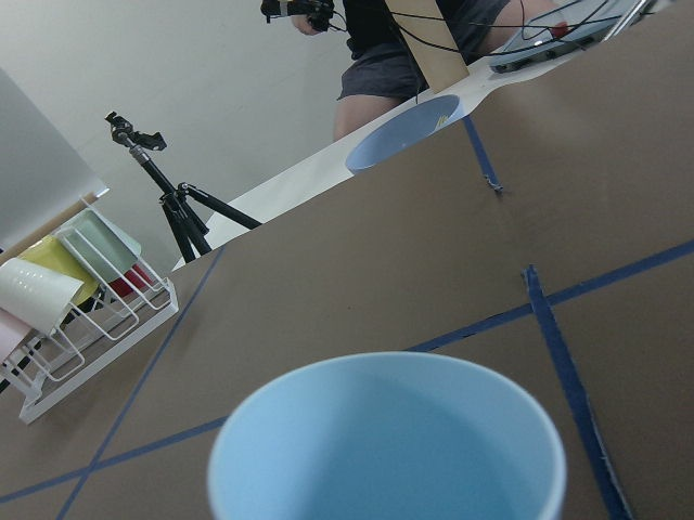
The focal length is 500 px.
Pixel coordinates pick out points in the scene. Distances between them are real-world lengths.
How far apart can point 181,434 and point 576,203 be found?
35.5cm

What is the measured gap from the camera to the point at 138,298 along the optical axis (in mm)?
747

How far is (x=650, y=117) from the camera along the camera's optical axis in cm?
40.4

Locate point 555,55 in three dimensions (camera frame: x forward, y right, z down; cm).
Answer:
(93.1, 38.5, -38.4)

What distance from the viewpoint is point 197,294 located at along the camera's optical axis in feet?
2.156

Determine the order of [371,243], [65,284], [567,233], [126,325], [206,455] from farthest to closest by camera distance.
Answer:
[126,325] > [65,284] > [371,243] > [206,455] > [567,233]

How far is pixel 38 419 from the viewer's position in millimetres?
609

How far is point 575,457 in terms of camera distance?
219 mm

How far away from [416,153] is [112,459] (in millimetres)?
469

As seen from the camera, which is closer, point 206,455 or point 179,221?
point 206,455

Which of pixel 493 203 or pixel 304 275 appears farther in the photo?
pixel 304 275

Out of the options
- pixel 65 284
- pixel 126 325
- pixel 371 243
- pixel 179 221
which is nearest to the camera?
pixel 371 243

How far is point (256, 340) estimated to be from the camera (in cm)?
46.8

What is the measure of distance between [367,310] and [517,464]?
0.261m

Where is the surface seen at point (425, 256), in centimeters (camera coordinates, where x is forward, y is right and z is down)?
(42.4, 6.6, -0.6)

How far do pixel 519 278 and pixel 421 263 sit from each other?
0.324 feet

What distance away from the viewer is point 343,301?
0.437m

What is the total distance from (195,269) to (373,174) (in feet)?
0.995

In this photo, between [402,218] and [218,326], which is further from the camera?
[218,326]

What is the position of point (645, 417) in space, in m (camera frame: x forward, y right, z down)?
(0.216, 0.128, 0.067)

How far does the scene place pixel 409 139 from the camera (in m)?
0.835

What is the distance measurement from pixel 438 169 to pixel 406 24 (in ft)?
2.339

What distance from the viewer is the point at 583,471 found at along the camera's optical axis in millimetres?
212
